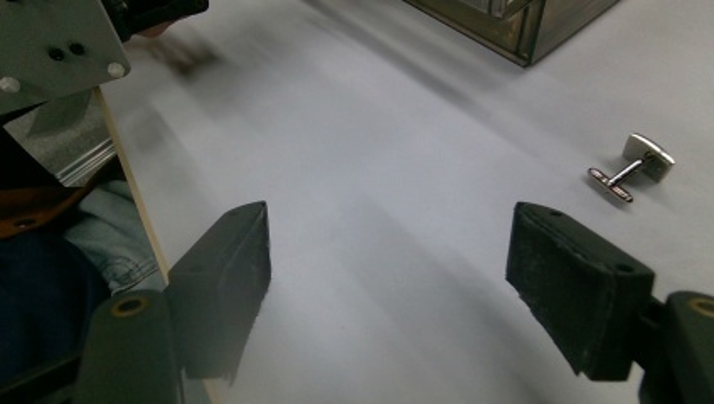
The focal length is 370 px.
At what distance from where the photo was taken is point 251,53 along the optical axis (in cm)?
22.4

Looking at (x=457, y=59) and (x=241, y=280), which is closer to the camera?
(x=241, y=280)

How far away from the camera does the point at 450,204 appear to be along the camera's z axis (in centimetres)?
14.6

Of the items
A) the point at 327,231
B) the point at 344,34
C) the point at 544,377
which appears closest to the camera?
the point at 544,377

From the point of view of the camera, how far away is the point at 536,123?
0.155m

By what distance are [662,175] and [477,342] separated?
87 mm

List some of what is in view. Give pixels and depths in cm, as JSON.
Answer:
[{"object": "silver cufflink", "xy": [634, 165], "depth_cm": 12.8}]

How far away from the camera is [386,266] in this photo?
0.458 feet

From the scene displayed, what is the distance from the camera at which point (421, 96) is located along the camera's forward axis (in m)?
0.176

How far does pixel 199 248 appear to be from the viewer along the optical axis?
0.243 feet

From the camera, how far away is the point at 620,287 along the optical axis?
62mm

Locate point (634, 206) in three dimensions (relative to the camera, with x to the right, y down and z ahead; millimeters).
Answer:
(99, 2, 130)

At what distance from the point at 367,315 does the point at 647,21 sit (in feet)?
0.601

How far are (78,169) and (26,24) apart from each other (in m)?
1.387

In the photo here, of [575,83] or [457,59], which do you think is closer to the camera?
[575,83]

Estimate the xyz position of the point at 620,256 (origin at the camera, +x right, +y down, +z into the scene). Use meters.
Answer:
(0.049, 0.010, 0.067)

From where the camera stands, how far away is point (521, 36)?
0.160m

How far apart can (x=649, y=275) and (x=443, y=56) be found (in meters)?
0.151
